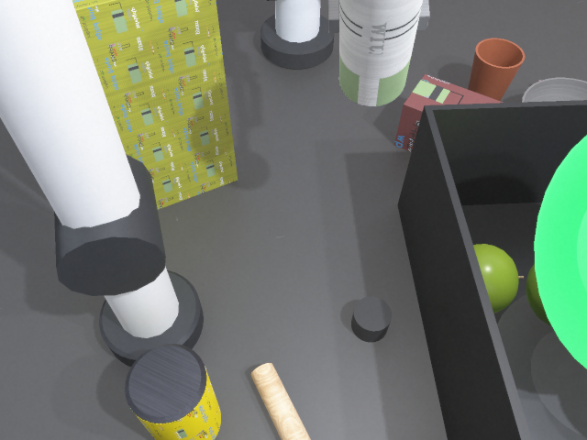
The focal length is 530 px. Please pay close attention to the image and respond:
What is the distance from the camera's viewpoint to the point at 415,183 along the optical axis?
0.603 metres

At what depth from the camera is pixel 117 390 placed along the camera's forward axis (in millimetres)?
548

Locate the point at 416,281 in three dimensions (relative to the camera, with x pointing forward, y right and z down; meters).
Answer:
(0.612, 0.142, 0.071)

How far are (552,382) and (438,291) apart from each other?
15.7cm

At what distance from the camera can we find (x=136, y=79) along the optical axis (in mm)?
527

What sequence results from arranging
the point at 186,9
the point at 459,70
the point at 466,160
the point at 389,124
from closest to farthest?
the point at 186,9 → the point at 466,160 → the point at 389,124 → the point at 459,70

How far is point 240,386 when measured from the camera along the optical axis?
0.552 m

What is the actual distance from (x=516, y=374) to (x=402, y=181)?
0.282 metres

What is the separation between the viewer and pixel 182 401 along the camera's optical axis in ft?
1.383

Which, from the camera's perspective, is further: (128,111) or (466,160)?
(466,160)

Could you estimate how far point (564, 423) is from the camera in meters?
0.525

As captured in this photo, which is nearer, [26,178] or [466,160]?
[466,160]

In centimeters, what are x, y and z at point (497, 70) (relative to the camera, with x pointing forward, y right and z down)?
(72.4, 27.7, -20.4)

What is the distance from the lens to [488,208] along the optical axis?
686 mm

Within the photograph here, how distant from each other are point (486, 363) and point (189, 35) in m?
0.398

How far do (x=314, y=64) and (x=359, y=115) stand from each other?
0.128 m

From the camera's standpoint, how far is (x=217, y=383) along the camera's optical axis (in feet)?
1.815
